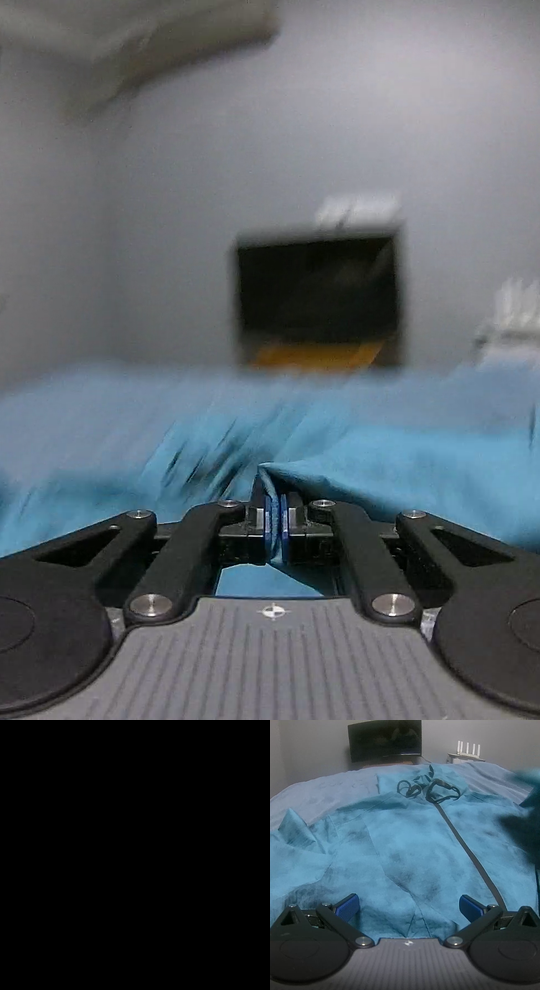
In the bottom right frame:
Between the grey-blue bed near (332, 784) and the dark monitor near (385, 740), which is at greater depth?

It's the dark monitor.

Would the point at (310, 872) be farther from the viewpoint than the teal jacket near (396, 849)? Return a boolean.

False

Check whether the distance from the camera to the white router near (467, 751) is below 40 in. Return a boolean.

False

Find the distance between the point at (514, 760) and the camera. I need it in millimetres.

Approximately 1508 mm.

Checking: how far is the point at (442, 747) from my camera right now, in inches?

Estimated at 60.8 in.

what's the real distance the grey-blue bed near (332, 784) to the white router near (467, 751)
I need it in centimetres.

I get 177.3 cm.

